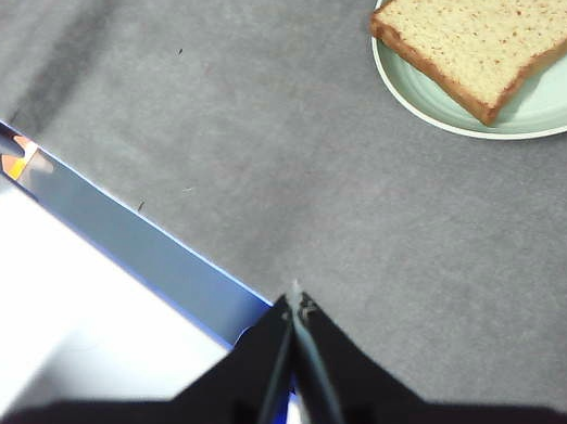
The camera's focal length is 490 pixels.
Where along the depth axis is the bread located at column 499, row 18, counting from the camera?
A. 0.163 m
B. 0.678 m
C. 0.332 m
C.

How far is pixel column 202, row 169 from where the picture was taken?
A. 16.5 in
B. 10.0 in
A.

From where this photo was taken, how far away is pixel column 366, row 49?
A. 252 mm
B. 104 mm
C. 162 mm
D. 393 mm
D.

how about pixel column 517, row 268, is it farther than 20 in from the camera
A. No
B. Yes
A.

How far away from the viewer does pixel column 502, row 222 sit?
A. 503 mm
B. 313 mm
B.

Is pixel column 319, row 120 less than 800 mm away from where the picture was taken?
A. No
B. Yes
B.

